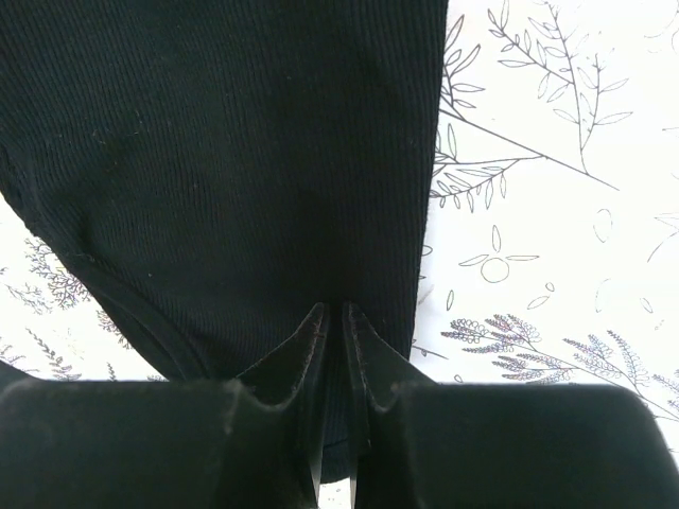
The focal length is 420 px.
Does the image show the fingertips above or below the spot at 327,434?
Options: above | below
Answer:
above
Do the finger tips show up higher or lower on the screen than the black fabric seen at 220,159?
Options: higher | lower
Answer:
lower
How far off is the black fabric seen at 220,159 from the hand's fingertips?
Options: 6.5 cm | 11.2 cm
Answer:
6.5 cm
